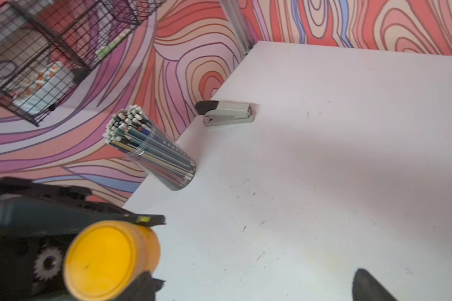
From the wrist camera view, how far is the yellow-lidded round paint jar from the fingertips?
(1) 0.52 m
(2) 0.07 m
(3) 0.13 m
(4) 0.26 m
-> 2
